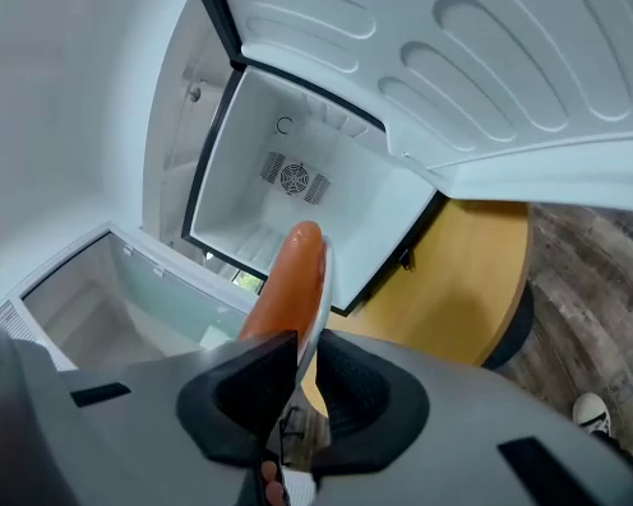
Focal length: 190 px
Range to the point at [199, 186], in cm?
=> Roughly 33.7 centimetres from the viewpoint.
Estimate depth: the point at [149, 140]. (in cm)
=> The camera is 89.8 centimetres from the point at [149, 140].
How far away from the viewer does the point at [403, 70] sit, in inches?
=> Around 5.3 inches.
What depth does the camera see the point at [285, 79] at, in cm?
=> Around 24.1 centimetres.
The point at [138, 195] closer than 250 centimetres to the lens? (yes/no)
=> Yes.
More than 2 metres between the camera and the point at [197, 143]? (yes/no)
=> Yes.
